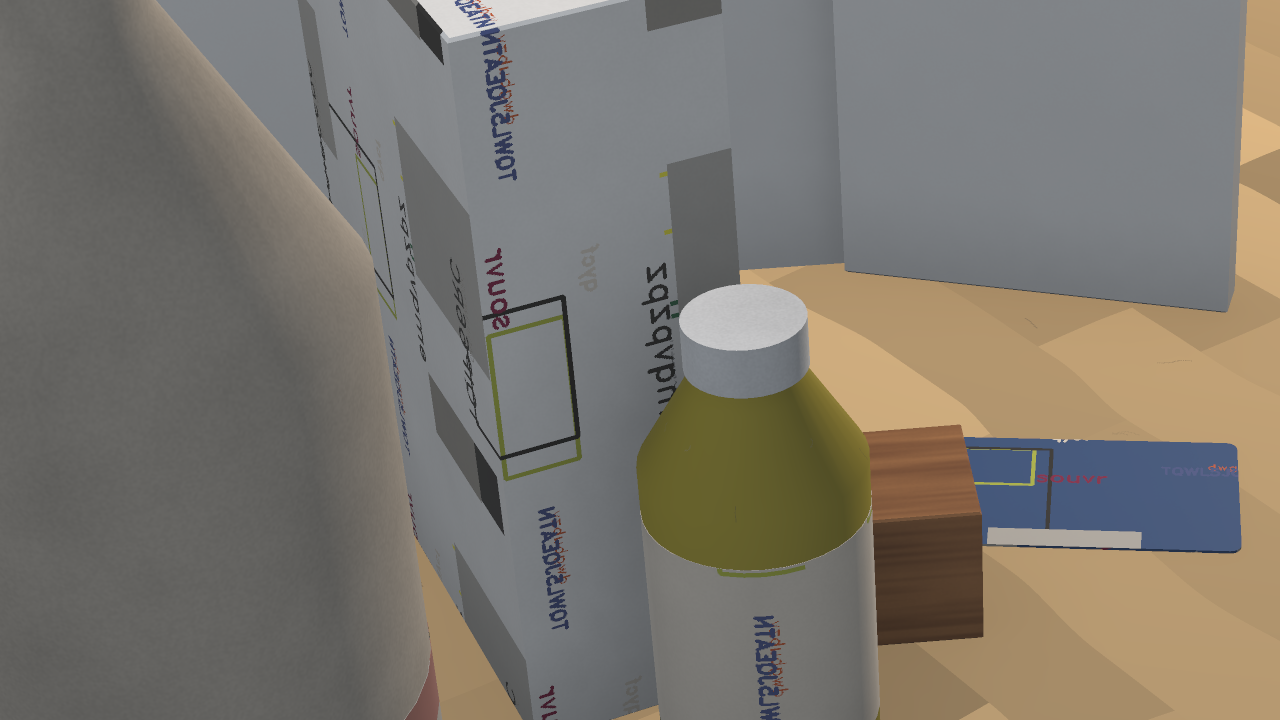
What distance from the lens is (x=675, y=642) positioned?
658 millimetres

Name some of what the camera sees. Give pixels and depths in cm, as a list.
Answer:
- bottle (758, 525): 62.7 cm

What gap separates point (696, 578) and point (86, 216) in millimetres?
261

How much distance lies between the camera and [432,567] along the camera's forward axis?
2.549 ft

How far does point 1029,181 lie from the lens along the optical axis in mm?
855

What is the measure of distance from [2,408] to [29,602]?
3.5 cm

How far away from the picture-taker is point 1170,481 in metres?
0.78

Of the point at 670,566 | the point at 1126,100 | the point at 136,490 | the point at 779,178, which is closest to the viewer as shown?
the point at 136,490

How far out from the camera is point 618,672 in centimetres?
70.5

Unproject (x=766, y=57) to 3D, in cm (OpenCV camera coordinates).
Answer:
(4.0, -9.7, 86.6)

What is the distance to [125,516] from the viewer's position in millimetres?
419

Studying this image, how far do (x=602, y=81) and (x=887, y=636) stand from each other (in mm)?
191

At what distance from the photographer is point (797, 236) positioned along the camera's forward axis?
2.955ft

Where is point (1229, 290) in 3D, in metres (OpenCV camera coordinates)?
(0.186, -0.022, 0.854)

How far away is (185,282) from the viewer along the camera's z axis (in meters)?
0.41

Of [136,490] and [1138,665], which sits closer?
[136,490]

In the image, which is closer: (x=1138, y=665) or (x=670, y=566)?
(x=670, y=566)

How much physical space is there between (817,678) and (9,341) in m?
0.29
